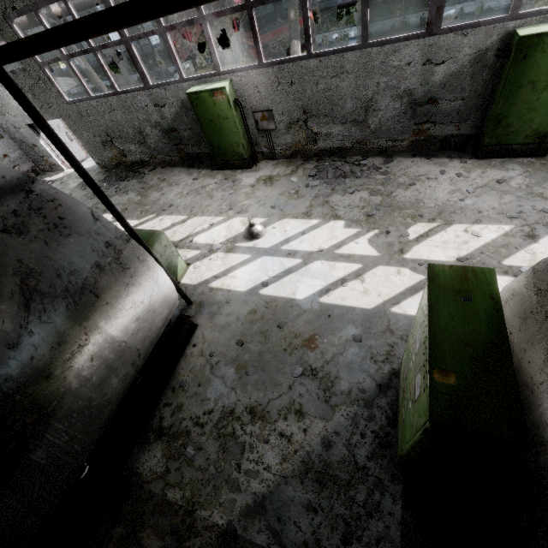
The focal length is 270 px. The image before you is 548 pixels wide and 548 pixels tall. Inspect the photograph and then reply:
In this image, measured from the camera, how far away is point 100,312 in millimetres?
3318

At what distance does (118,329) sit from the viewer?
139 inches

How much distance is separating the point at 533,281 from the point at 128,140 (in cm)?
1264

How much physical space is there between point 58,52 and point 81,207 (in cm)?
8056

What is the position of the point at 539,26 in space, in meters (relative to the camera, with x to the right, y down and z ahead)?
(5.09, -4.74, 5.24)

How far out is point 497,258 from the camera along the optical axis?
512 centimetres

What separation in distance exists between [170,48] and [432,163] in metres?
7.90

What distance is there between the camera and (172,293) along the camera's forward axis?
4.52 metres

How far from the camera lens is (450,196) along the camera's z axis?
21.0 feet

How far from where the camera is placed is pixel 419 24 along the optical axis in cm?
1558

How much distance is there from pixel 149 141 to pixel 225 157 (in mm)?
3407

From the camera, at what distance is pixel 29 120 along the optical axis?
449 inches

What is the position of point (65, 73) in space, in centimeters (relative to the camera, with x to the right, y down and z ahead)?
(-2327, -2241, 3058)

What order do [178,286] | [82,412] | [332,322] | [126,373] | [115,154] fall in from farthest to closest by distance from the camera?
[115,154]
[178,286]
[332,322]
[126,373]
[82,412]

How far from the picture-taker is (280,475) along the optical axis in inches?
148

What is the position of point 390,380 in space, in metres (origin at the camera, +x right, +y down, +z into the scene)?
(1.78, 1.64, 4.21)

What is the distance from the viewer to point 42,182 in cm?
328

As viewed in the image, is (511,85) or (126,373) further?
(511,85)

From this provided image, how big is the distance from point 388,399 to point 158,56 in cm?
3419

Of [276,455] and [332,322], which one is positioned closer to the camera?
[276,455]

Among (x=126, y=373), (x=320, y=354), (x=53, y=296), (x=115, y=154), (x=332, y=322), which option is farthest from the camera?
(x=115, y=154)

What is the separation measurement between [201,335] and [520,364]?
4829 mm

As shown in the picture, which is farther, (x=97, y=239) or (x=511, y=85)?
(x=511, y=85)
